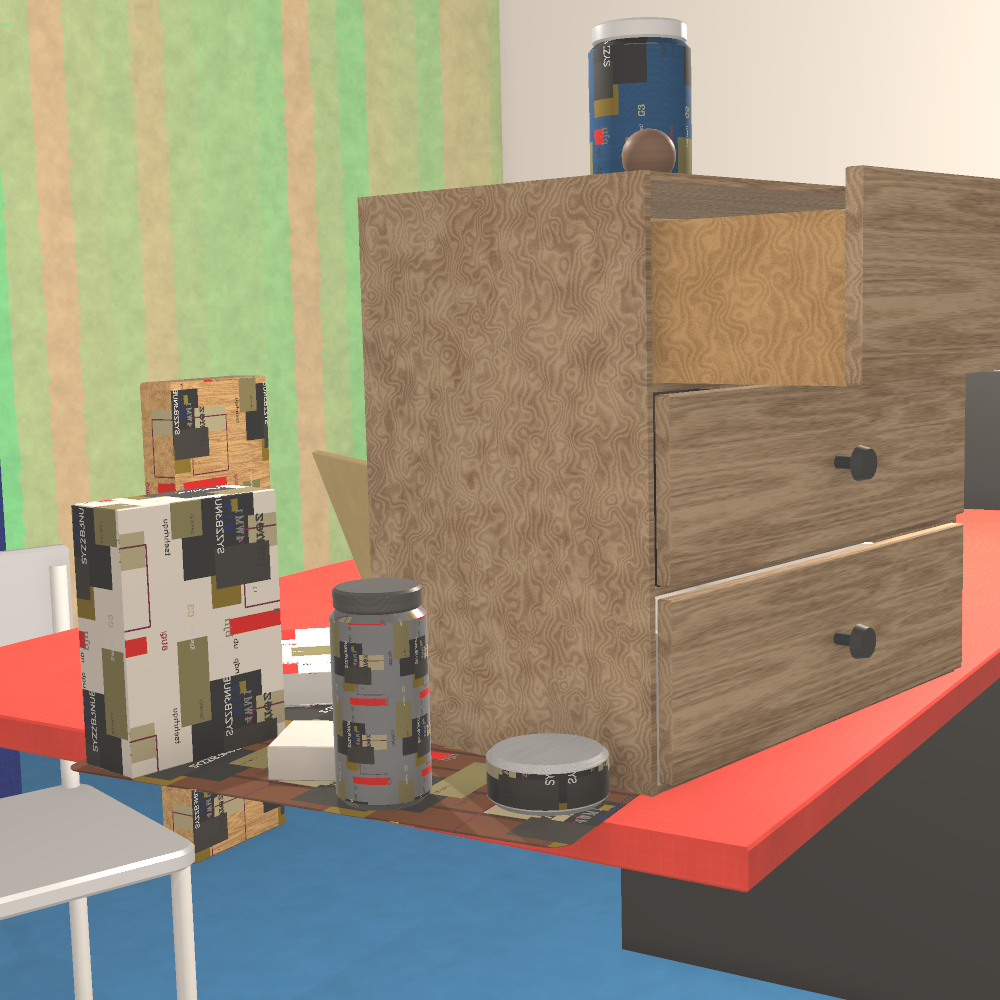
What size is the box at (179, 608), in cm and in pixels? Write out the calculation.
Actual span: about 20.6 cm
Endpoints: (172, 492), (189, 762)
Span in the image = sqrt((189 - 172)^2 + (762 - 492)^2) = 271 px
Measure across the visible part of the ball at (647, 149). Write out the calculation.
Actual span: about 3.8 cm
Endpoints: (623, 149), (675, 151)
Span in the image = sqrt((675 - 623)^2 + (151 - 149)^2) = 52 px
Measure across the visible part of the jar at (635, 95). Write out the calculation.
Actual span: about 7.9 cm
Endpoints: (589, 96), (690, 95)
Span in the image = sqrt((690 - 589)^2 + (96 - 95)^2) = 101 px
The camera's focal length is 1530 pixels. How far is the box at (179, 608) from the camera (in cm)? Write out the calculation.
Distance from the camera = focal length * actual span / span in the image = 1530 * 20.6 / 271 = 116.3 cm
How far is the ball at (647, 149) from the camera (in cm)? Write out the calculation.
Distance from the camera = focal length * actual span / span in the image = 1530 * 3.8 / 52 = 111.8 cm
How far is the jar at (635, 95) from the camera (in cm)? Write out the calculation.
Distance from the camera = focal length * actual span / span in the image = 1530 * 7.9 / 101 = 119.7 cm
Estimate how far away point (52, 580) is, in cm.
240.8
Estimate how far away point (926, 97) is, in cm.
409.1
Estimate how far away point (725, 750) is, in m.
1.10
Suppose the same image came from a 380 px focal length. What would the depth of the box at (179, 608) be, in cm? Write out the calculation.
Distance from the camera = focal length * actual span / span in the image = 380 * 20.6 / 271 = 28.9 cm
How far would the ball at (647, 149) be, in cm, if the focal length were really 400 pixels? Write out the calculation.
Distance from the camera = focal length * actual span / span in the image = 400 * 3.8 / 52 = 29.2 cm
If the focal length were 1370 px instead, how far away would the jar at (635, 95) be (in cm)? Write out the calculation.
Distance from the camera = focal length * actual span / span in the image = 1370 * 7.9 / 101 = 107.2 cm
